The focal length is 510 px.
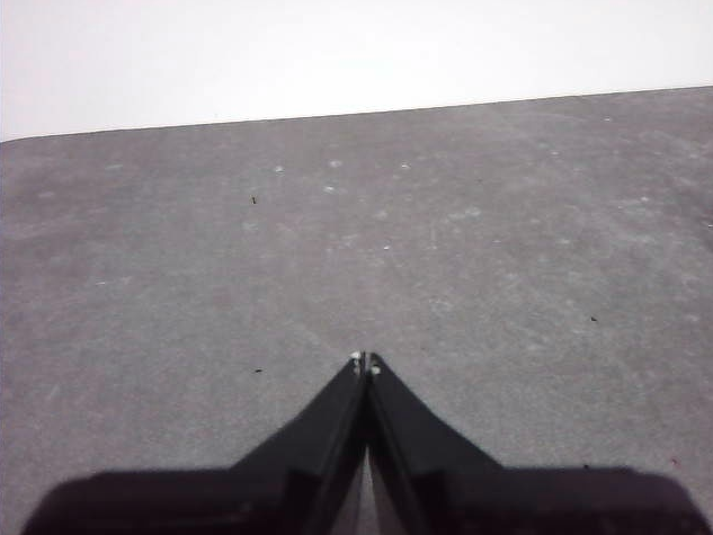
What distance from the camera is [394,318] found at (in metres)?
0.347

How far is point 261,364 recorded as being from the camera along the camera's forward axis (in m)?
0.313

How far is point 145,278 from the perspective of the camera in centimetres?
39.7

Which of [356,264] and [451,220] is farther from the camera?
[451,220]

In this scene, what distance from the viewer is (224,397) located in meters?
0.291

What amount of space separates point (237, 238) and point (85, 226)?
14.6 centimetres

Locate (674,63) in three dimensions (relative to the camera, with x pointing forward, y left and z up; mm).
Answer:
(821, -514, 330)

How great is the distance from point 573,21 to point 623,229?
0.460 meters

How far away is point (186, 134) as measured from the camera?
70.1 centimetres

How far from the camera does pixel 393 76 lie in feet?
2.464

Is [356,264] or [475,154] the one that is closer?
[356,264]

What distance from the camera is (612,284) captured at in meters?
0.374

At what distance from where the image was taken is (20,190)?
1.806ft

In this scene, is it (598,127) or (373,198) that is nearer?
(373,198)

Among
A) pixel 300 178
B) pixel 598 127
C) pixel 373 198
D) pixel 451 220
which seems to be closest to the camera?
pixel 451 220

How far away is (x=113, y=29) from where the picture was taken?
0.652m

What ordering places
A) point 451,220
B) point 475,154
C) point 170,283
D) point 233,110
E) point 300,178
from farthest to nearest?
1. point 233,110
2. point 475,154
3. point 300,178
4. point 451,220
5. point 170,283

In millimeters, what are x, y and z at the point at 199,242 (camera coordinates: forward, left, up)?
(444, 135, 21)

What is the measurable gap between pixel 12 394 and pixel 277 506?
31.5 cm

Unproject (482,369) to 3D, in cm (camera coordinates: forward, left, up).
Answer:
(30.2, -7.5, -6.1)

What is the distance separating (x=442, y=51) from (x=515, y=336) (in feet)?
1.806

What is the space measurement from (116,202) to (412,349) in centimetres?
35.8

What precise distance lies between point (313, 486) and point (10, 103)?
79.0 cm
